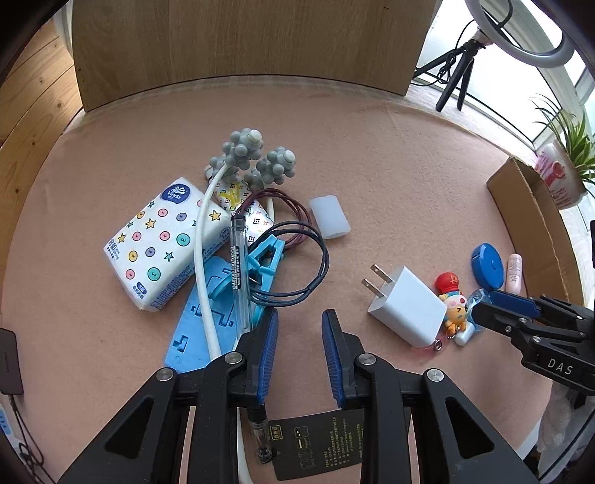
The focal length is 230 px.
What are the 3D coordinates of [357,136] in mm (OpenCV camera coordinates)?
(63, -126, 216)

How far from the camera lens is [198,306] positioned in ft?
0.403

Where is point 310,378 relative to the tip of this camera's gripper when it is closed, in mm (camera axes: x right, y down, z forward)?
(7, 40, -6)

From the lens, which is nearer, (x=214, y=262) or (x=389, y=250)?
(x=214, y=262)

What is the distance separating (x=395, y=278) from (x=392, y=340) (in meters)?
0.044

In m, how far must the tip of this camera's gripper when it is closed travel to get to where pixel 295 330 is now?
0.013

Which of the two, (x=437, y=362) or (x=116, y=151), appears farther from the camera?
(x=116, y=151)

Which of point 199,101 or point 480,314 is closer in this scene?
point 480,314

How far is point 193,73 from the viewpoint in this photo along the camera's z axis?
223mm

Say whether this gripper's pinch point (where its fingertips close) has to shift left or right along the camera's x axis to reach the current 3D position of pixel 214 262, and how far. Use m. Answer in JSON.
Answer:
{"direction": "left", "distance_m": 0.052}

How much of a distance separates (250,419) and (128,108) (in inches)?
14.41

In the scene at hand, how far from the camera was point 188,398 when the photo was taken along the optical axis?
0.195 ft

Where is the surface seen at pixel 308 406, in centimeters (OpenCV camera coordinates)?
(0.6, 9.2, 11.7)

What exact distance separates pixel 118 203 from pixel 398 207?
0.244 metres

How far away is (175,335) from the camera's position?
11.3cm

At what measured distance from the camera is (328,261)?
0.141 m

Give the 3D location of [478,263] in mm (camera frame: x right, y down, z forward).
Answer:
(171, 9, 169)

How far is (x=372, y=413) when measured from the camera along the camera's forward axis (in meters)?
0.053

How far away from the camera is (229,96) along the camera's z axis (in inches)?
8.59

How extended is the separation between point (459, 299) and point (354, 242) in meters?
0.094

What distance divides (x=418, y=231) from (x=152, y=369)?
0.228 meters

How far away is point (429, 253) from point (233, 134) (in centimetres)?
17.5

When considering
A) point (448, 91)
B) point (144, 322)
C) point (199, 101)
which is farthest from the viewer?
point (448, 91)

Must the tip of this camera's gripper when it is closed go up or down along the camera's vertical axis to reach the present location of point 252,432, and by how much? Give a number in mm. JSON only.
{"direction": "down", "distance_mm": 70}

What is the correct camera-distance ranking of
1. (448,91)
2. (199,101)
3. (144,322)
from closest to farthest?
(144,322)
(199,101)
(448,91)

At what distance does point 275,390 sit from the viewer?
11.8 cm

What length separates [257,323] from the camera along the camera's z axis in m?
0.112
